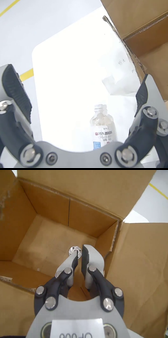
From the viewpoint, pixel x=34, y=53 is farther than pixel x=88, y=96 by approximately 6.5 in.
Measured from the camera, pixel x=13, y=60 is 66.6 in away.
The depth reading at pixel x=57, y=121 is 20.8 in.
